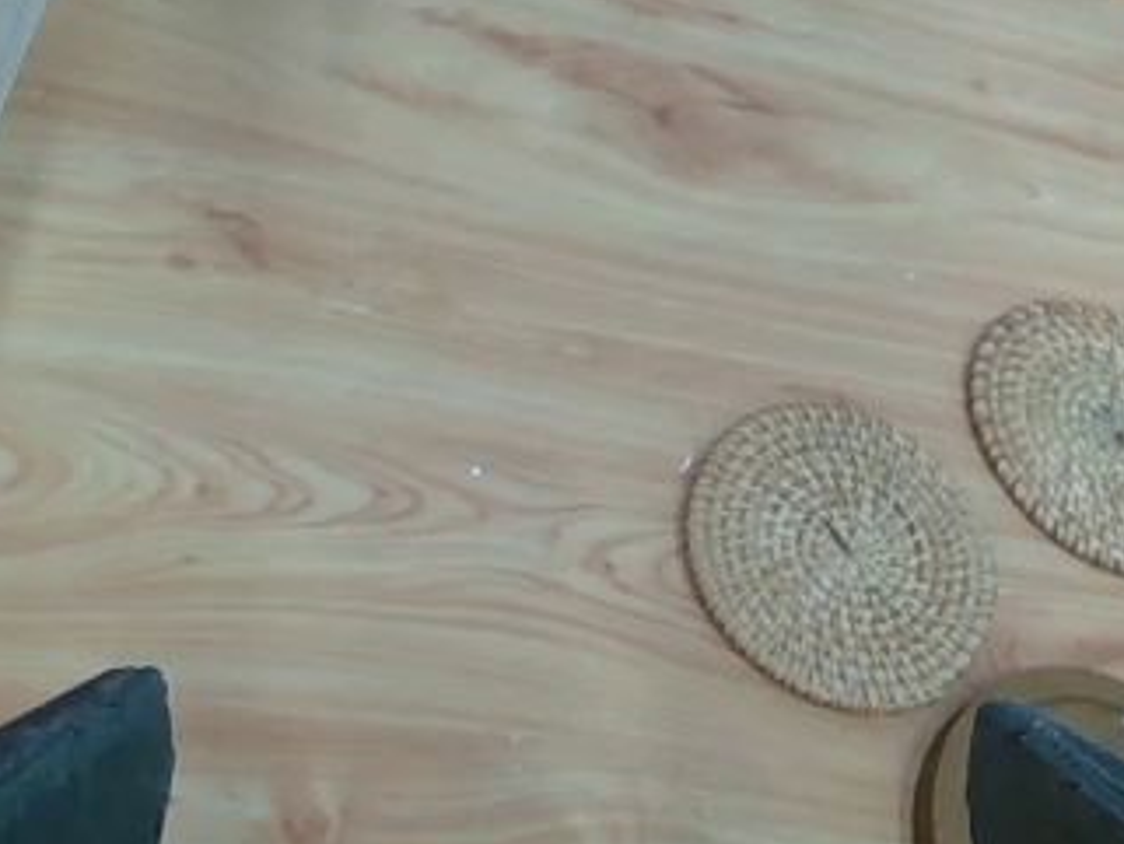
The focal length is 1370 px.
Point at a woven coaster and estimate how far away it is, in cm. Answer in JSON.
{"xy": [842, 565], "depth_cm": 39.9}
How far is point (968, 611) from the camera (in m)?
0.40
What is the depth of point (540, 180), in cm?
44.0
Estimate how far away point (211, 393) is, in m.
0.37
